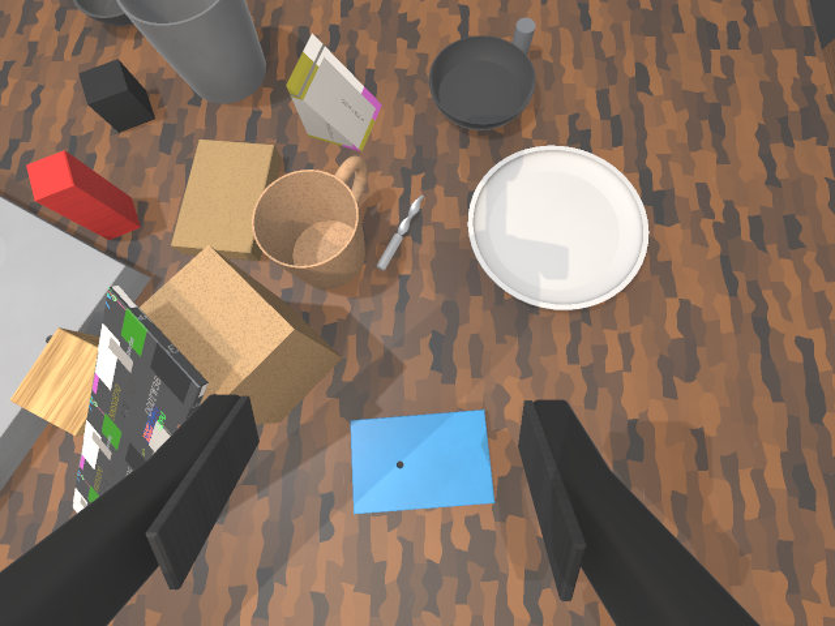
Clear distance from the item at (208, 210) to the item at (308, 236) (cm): 2.3 cm
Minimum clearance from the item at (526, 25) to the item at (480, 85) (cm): 0.6 cm
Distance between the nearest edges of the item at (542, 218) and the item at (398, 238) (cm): 3.9 cm
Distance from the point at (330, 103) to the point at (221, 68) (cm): 9.6 cm
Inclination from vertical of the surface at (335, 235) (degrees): 90 degrees
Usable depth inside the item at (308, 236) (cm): 6.4 cm
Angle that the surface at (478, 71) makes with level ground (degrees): 0 degrees
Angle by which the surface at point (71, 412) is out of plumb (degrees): 90 degrees
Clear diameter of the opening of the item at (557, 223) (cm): 13.5 cm
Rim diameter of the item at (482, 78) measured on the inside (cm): 9.0 cm
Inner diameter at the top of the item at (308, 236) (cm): 7.0 cm
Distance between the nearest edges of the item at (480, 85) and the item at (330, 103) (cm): 4.7 cm
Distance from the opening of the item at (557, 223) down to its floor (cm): 0.9 cm
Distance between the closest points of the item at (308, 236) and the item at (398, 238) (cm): 1.1 cm
